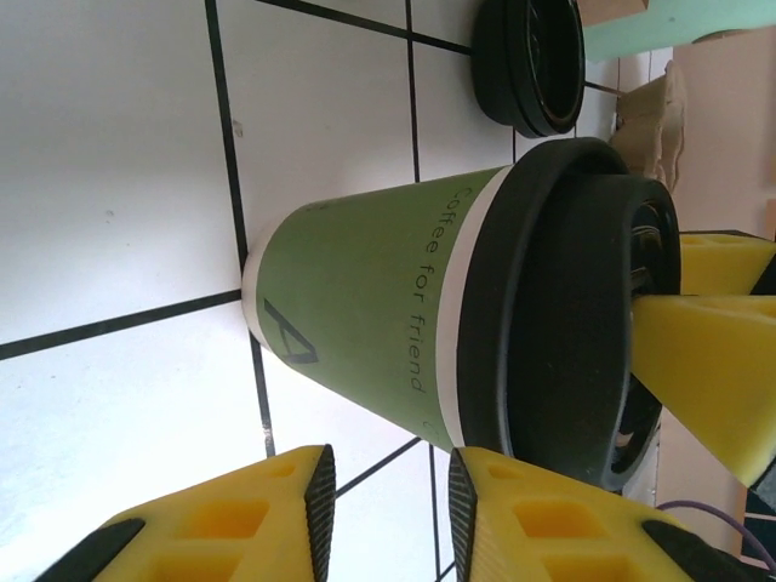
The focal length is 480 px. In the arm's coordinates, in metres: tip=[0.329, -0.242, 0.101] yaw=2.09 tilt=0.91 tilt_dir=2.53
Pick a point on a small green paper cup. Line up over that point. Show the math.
Small green paper cup: pixel (365, 315)
Where the gripper would land: (173, 379)
Gap right in the image: about 0.015 m
Gap up in the image: about 0.026 m
Image right, in the arm's axes = (cos(yaw), sin(yaw)) = (cos(2.09), sin(2.09)) = (-0.496, 0.868)
Image up, in the arm's axes = (-sin(yaw), cos(yaw)) = (-0.868, -0.496)
Move = gap right * image right + gap up * image up = 0.015 * (-0.496, 0.868) + 0.026 * (-0.868, -0.496) = (-0.030, 0.000) m
New position = tip + move = (0.329, -0.242) + (-0.030, 0.000) = (0.299, -0.242) m
Distance to move = sqrt((-0.030)^2 + 0.000^2) = 0.030 m
Already lined up (within 0.02 m)? 0.030 >= 0.02, so no
